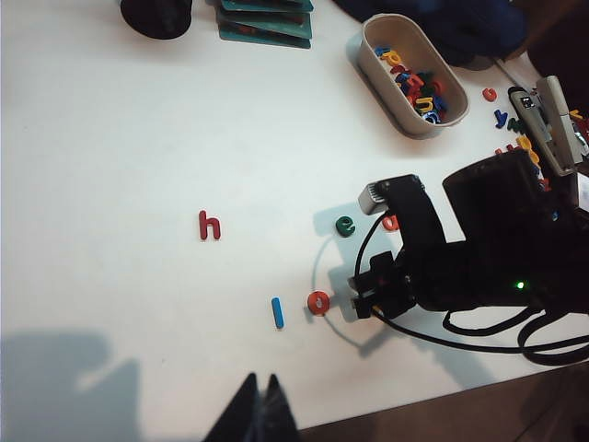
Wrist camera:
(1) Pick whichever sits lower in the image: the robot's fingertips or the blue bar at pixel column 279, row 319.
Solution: the robot's fingertips
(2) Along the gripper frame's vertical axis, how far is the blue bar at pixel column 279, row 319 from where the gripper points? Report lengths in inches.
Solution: down by 8.7 in
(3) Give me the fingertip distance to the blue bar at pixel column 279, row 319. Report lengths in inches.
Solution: roughly 13.7 in
